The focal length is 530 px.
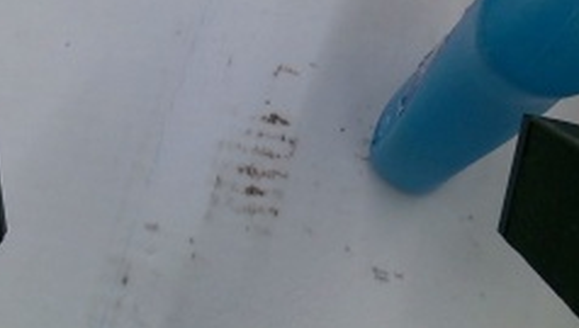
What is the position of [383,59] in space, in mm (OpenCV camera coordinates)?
(57, -65, 336)

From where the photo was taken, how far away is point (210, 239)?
293mm

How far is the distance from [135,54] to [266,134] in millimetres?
98

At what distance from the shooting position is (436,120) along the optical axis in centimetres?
23.4

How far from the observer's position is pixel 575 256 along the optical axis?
93 millimetres

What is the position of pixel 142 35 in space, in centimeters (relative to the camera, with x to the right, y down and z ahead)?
(-9.4, -8.3, 32.5)

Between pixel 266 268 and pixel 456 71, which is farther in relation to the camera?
pixel 266 268

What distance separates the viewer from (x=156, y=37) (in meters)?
0.326

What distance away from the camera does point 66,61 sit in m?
0.314

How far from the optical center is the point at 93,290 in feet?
0.911

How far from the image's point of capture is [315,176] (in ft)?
1.018

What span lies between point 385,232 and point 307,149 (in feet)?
0.204

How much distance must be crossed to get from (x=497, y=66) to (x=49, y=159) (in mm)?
238

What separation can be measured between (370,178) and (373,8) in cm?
11.4

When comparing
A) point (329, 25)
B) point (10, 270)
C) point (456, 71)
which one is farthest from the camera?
point (329, 25)

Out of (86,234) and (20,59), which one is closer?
(86,234)

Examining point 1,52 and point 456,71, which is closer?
point 456,71

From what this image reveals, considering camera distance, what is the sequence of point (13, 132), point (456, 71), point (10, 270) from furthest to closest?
point (13, 132), point (10, 270), point (456, 71)

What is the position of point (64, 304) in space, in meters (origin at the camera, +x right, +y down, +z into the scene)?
(-0.120, 0.076, 0.274)

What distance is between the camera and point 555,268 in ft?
0.317

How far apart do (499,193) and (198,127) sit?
0.572 ft

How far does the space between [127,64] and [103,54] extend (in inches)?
0.70

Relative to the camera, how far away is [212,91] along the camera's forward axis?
0.319 metres
